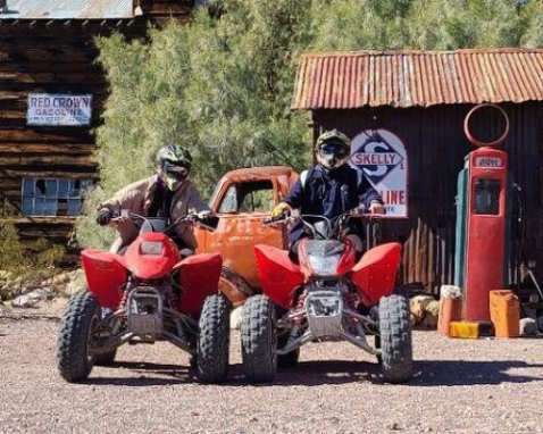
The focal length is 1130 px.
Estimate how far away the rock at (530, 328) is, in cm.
1267.2
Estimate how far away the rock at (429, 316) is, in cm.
1315.6
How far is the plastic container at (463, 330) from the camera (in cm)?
1203.9
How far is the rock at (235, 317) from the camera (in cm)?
1251.6
